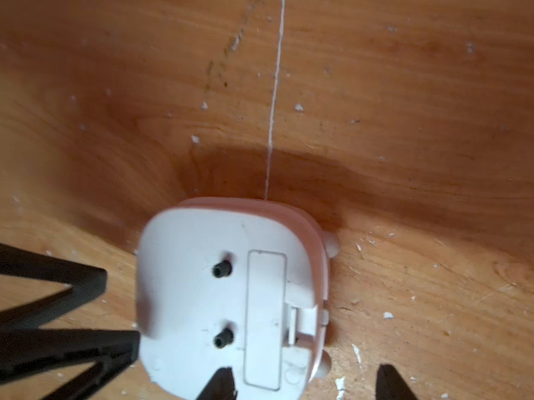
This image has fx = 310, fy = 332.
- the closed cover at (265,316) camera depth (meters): 0.14
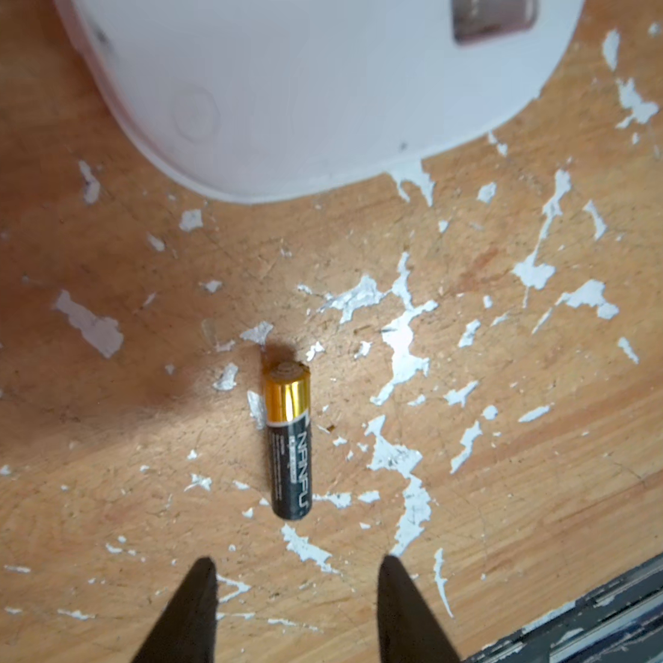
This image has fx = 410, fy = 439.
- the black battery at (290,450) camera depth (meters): 0.12
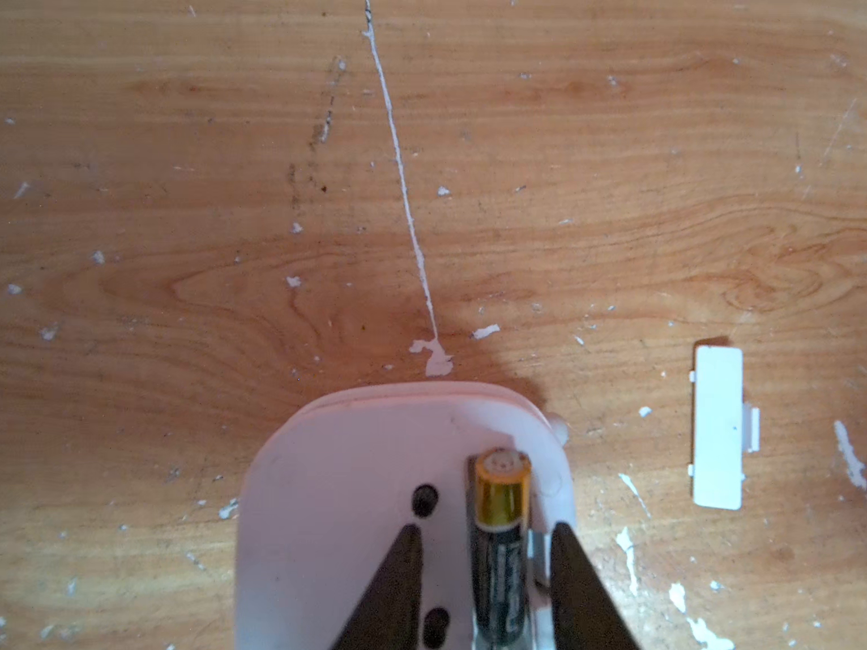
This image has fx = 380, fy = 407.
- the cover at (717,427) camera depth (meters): 0.15
